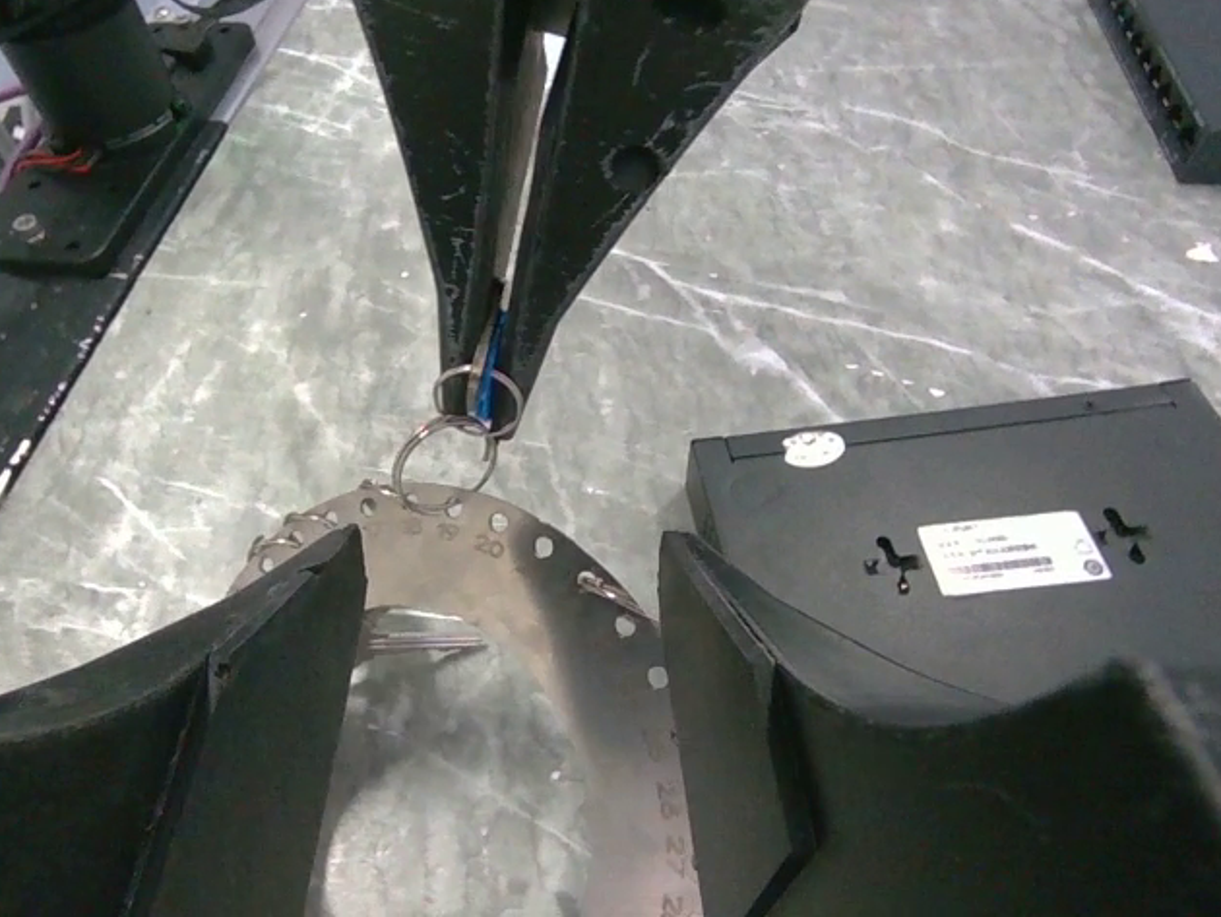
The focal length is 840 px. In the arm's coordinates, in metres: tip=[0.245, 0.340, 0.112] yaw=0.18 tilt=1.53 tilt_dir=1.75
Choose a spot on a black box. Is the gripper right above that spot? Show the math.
Black box: pixel (1159, 563)
Going straight down, the gripper lands at: (524, 628)
Error right in the image ≈ 0.167 m
Error up in the image ≈ 0.036 m
Image right, in the arm's axes = (cos(yaw), sin(yaw)) = (cos(0.18), sin(0.18)) = (0.984, 0.179)
Image up, in the arm's axes = (-sin(yaw), cos(yaw)) = (-0.179, 0.984)
Move = error right * image right + error up * image up = 0.167 * (0.984, 0.179) + 0.036 * (-0.179, 0.984) = (0.158, 0.065) m
New position = tip + move = (0.245, 0.340) + (0.158, 0.065) = (0.403, 0.405) m
Length of the move = sqrt(0.158^2 + 0.065^2) = 0.171 m
Lined up (within 0.02 m)? 0.171 >= 0.02, so no
